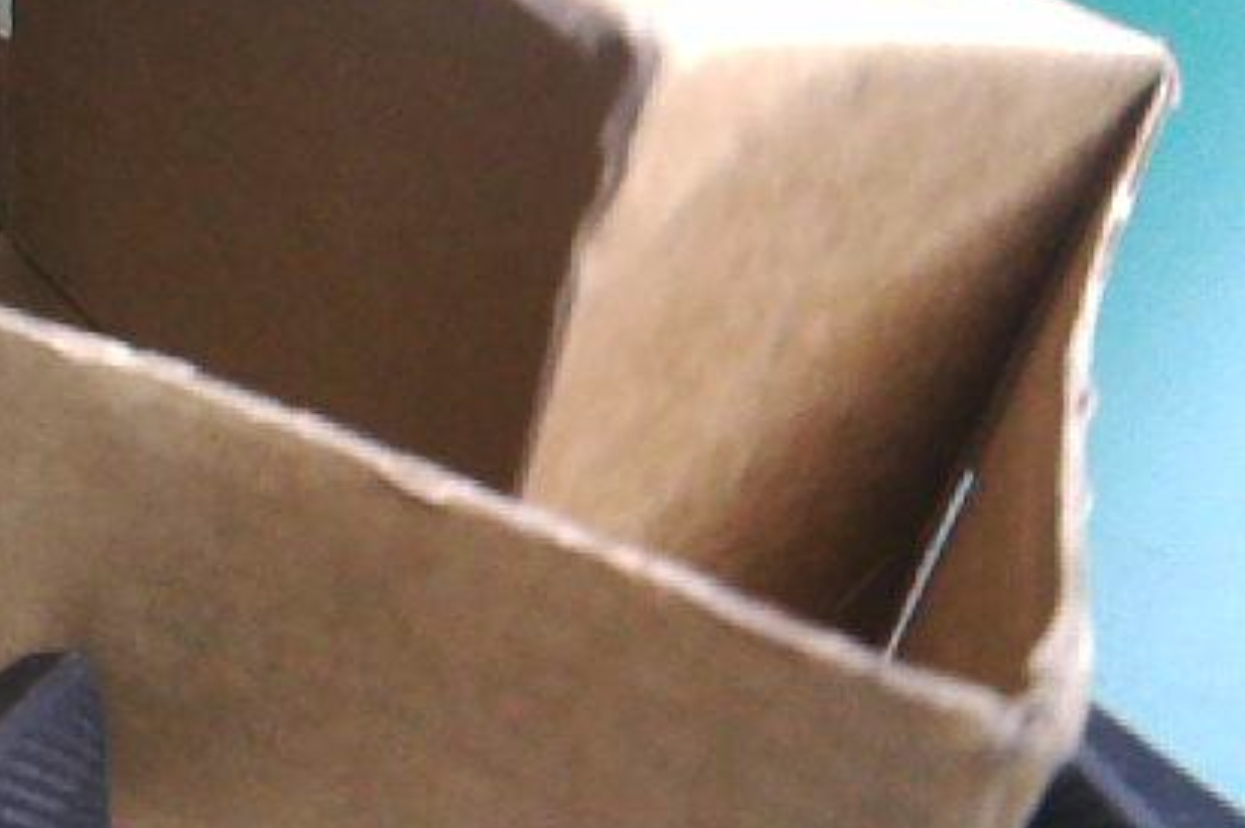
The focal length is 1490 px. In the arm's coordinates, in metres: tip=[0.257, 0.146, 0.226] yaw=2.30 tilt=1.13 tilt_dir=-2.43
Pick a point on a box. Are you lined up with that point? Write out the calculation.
Box: pixel (500, 624)
Where the gripper would land if it went straight down: (535, 766)
Gap right in the image ≈ -0.003 m
Gap up in the image ≈ -0.002 m
Image right, in the arm's axes = (cos(yaw), sin(yaw)) = (cos(2.30), sin(2.30)) = (-0.666, 0.746)
Image up, in the arm's axes = (-sin(yaw), cos(yaw)) = (-0.746, -0.666)
Move = gap right * image right + gap up * image up = -0.003 * (-0.666, 0.746) + (-0.002) * (-0.746, -0.666) = (0.003, -0.001) m
Target = tip + move = (0.257, 0.146) + (0.003, -0.001) = (0.260, 0.145) m
Distance to move = sqrt(0.003^2 + (-0.001)^2) = 0.003 m
Lined up (within 0.02 m)? 0.003 < 0.02, so yes
